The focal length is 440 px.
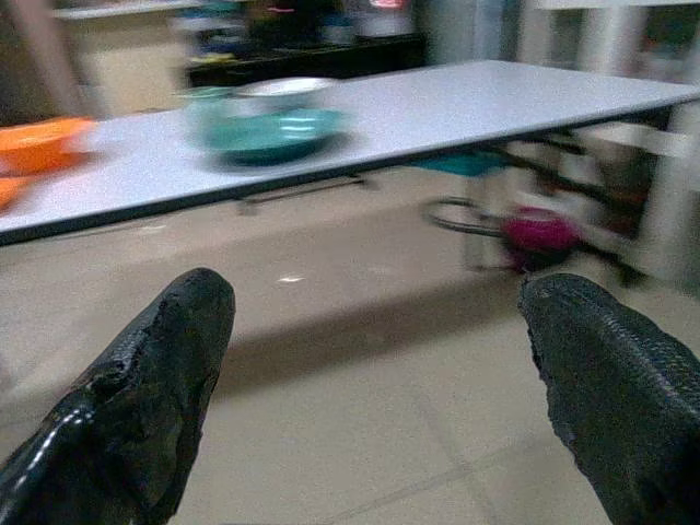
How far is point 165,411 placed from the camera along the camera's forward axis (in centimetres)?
6.8

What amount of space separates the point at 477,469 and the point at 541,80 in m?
0.741

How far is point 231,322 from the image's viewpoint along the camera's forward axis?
10.1cm

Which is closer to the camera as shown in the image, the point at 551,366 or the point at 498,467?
the point at 551,366

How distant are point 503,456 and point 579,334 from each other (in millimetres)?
899

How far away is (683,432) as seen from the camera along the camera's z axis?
0.058 meters

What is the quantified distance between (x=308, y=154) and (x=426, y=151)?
0.150 metres

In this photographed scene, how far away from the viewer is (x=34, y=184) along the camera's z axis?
60.2 cm

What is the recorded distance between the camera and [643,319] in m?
0.073

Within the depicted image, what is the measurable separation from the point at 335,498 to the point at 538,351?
85.6cm

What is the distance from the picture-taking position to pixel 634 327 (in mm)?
70

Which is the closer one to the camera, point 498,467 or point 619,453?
point 619,453

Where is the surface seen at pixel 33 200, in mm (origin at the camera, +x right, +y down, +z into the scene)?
(-393, -72, 545)

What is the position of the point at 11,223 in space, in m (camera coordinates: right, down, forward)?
(-0.382, -0.039, 0.496)

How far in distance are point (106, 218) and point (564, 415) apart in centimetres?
53.4

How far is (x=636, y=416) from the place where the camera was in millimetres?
64

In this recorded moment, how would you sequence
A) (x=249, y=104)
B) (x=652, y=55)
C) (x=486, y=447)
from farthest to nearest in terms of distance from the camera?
(x=652, y=55) > (x=486, y=447) > (x=249, y=104)

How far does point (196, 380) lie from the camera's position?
78 mm

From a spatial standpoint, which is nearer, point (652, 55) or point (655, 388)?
point (655, 388)

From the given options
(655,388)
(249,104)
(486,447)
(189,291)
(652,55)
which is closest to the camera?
(655,388)

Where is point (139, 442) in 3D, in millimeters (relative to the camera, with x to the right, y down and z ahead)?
(-30, 26, 62)

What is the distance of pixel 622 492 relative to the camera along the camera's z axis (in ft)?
0.224
